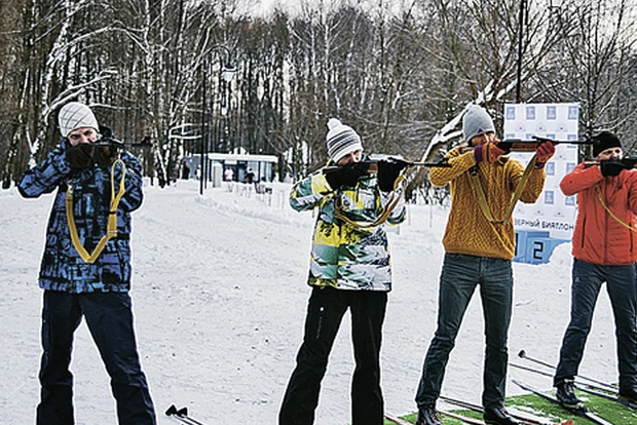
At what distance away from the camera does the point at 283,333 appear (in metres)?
8.15

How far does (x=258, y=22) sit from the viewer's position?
193ft

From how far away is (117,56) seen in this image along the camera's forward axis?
40851 millimetres

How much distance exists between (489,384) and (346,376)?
5.10 feet

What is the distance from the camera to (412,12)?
28.6 metres

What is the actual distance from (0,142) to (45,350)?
47153 mm

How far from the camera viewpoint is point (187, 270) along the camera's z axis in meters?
12.5

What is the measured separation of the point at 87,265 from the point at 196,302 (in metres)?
5.66

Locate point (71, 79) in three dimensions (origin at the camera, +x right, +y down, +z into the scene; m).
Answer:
(-12.41, -6.71, 42.92)

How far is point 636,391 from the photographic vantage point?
5.90 meters

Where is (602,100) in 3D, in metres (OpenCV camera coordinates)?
(7.27, -2.88, 21.09)

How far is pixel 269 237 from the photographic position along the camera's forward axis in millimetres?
17947

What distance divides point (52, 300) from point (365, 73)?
3523 cm

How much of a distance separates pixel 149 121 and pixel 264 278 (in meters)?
26.6

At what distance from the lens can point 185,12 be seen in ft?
129

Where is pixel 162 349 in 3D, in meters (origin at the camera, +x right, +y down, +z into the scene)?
(-1.32, 1.16, 7.30)

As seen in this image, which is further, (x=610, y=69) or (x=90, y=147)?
(x=610, y=69)

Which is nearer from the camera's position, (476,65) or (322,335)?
(322,335)

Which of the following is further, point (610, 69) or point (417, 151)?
point (417, 151)

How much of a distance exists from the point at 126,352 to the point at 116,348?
6cm

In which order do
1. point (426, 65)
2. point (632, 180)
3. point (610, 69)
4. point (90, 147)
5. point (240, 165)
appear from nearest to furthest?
point (90, 147), point (632, 180), point (610, 69), point (426, 65), point (240, 165)

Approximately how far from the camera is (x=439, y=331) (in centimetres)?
519

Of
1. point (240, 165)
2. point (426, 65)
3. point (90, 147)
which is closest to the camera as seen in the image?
point (90, 147)
